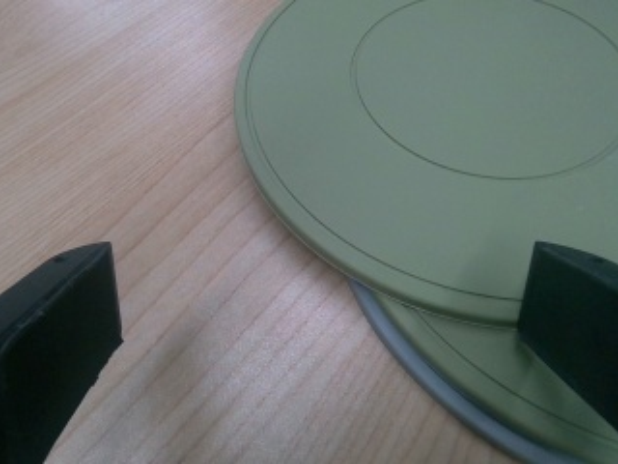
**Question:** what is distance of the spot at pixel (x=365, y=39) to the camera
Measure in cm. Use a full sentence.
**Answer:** The spot at pixel (x=365, y=39) has a depth from the camera of 14.8 cm.

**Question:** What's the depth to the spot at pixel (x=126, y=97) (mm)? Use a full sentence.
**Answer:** In this image, the depth of the spot at pixel (x=126, y=97) is roughly 157 mm.

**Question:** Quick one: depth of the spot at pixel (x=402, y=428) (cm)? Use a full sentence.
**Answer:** The z-distance from the camera to the spot at pixel (x=402, y=428) is 10.3 cm.

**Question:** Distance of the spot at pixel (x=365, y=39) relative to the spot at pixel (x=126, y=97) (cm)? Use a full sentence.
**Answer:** A string stretched from the spot at pixel (x=126, y=97) to the spot at pixel (x=365, y=39) would measure 9.2 cm.

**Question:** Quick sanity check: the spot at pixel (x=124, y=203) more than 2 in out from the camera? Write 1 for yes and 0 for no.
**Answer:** 1

